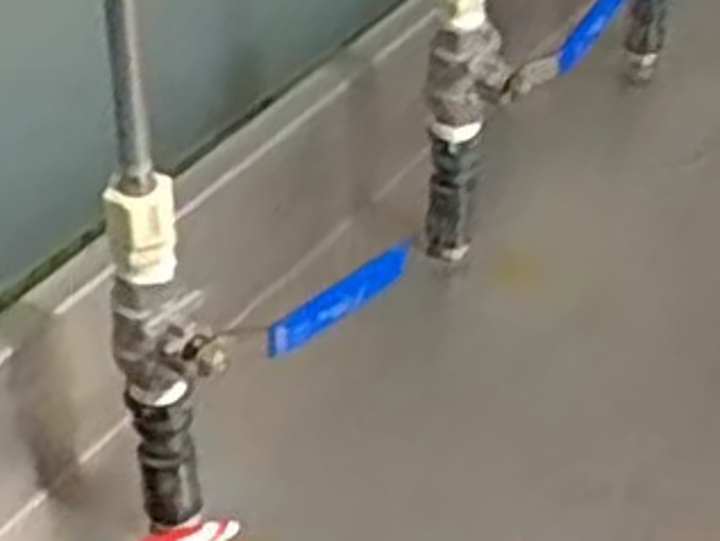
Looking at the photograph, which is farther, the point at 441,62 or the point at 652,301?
the point at 652,301

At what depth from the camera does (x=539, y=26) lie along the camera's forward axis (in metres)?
1.054

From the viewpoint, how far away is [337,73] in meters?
0.817

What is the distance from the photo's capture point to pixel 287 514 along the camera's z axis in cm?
70.9

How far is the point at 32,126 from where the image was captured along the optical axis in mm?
916

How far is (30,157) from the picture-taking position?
92.8 cm

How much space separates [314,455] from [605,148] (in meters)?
0.371

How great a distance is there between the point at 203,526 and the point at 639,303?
0.307 m

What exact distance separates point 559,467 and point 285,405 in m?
0.143

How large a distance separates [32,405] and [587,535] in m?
0.272

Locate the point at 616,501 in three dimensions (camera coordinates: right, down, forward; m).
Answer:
(0.126, 0.113, 0.727)

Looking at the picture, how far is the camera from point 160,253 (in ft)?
1.936

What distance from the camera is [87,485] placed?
0.730 m

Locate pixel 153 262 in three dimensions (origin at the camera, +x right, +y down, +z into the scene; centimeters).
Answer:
(-8.3, -0.3, 59.2)

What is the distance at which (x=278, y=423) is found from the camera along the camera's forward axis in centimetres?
73.7

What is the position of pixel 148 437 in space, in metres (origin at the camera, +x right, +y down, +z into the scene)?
(-0.093, 0.074, 0.651)

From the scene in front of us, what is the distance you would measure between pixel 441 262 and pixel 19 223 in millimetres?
286

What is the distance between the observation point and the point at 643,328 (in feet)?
2.787

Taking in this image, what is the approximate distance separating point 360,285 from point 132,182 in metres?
0.126
